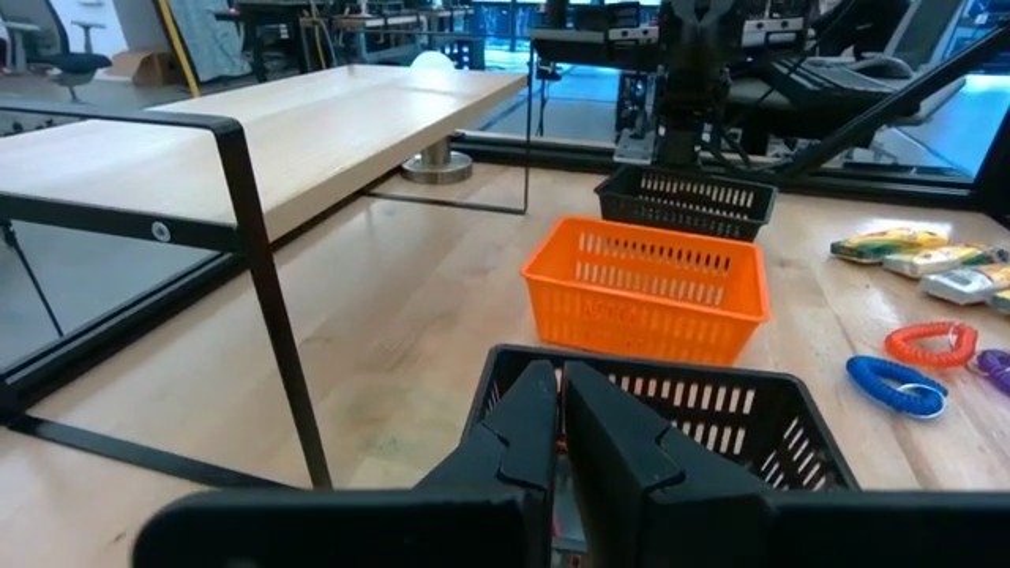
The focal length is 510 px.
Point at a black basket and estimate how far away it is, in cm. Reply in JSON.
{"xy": [710, 194], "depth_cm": 54.0}
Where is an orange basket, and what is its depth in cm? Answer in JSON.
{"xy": [696, 313], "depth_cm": 30.2}
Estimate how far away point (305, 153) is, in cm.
24.9
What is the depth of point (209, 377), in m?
0.330
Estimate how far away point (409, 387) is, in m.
0.326
